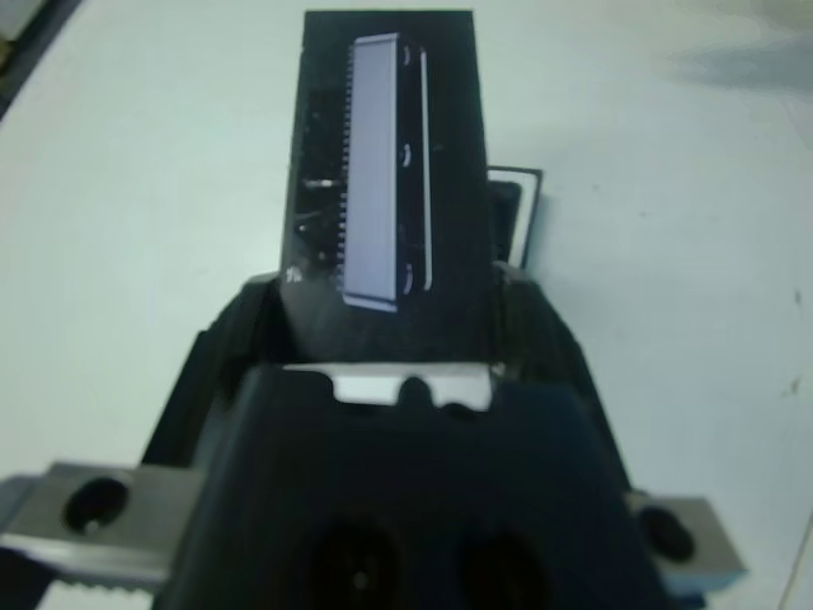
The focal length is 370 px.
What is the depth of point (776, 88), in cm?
22.6
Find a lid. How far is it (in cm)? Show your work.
Pixel: (388, 178)
Edges: (288, 186), (485, 186)
Apparent span = 485 - 288 = 197 px
True span ≈ 5.5 cm
Distance from the camera = focal length * true span / apparent span = 370 * 5.5 / 197 = 10.3 cm
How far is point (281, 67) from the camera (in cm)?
33.2
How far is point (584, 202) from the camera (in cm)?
23.5
